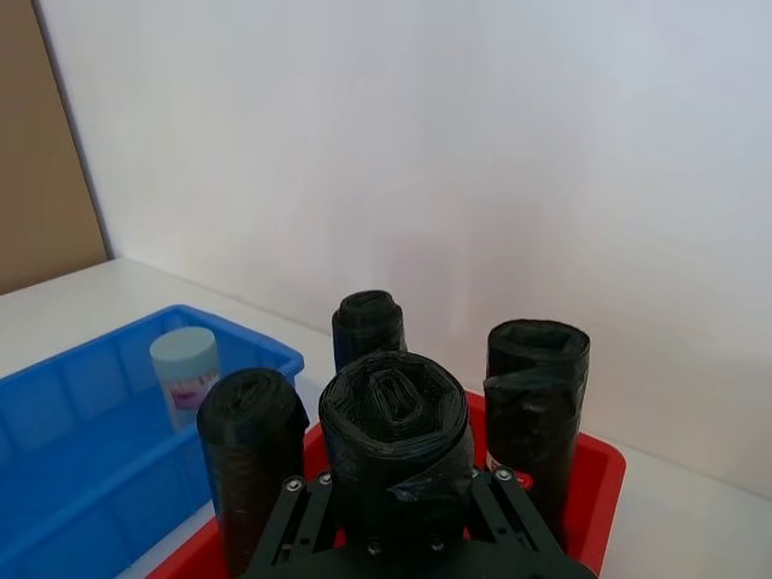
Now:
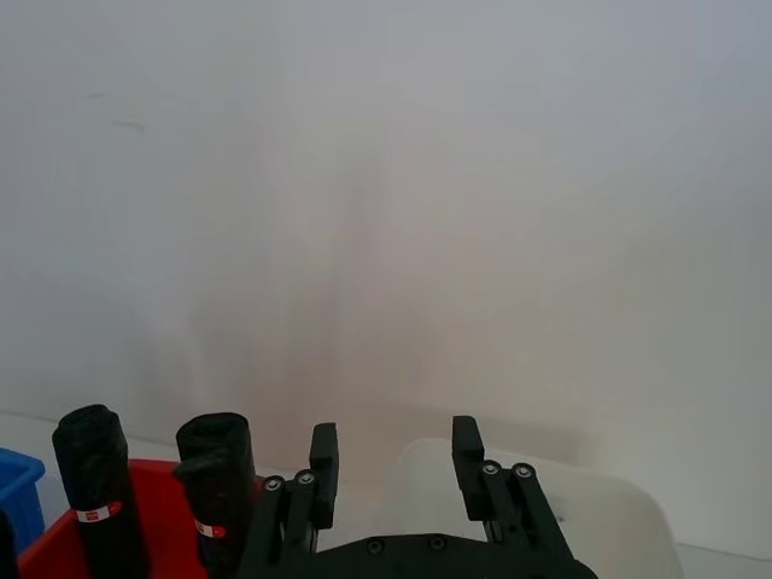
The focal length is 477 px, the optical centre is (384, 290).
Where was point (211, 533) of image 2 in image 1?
[510, 480]
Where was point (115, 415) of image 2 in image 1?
[398, 308]
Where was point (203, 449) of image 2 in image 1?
[524, 362]
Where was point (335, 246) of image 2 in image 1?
[707, 110]
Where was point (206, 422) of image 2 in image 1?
[528, 329]
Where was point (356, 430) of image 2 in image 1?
[672, 387]
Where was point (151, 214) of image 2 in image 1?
[435, 82]
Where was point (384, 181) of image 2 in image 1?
out of view
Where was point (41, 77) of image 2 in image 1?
out of view
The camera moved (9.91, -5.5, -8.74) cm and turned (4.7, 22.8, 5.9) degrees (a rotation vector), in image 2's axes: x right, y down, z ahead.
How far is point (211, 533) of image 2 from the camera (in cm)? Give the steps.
In image 1: (510, 480)
Lens distortion: small
With the camera's turn undone = (510, 480) rotated by (-4.7, -22.8, -5.9) degrees = (339, 516)
Disparity in x = 339 - 211 = 128 px
Pixels from centre = 339 - 384 = -45 px
Depth = (focal length × move right - pixels from centre × move ahead) / disparity = (477 × 9.91 - (-45) × (-8.74)) / 128 = (4727.07 - 393.3) / 128 = 4333.77 / 128 = 33.9 cm
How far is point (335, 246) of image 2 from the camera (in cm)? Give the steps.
In image 1: (707, 110)
Lens distortion: small
With the camera's turn undone = (707, 110) rotated by (-4.7, -22.8, -5.9) degrees = (461, 159)
Disparity in x = 461 - 335 = 126 px
Pixels from centre = 461 - 384 = 77 px
Depth = (focal length × move right - pixels from centre × move ahead) / disparity = (477 × 9.91 - 77 × (-8.74)) / 126 = (4727.07 - (-672.98)) / 126 = 5400.05 / 126 = 42.9 cm
